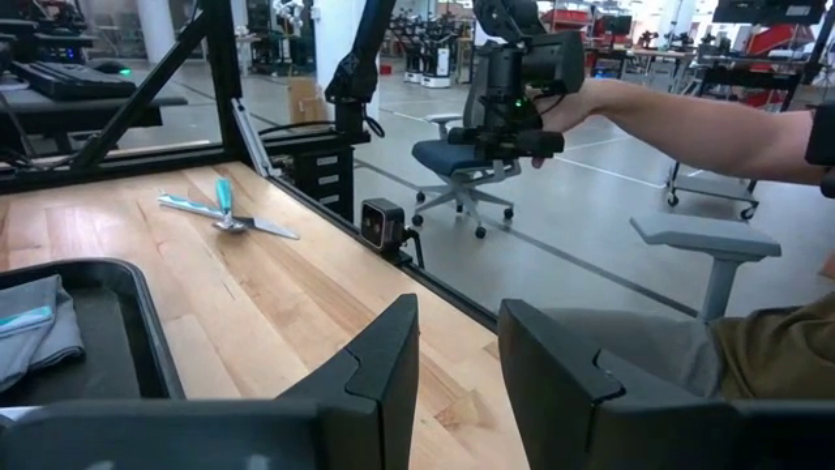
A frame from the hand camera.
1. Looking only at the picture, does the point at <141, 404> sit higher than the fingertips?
no
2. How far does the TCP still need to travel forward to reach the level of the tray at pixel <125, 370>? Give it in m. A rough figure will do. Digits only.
0.16
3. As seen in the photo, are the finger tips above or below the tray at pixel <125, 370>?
above
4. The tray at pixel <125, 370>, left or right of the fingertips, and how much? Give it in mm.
225 to the left
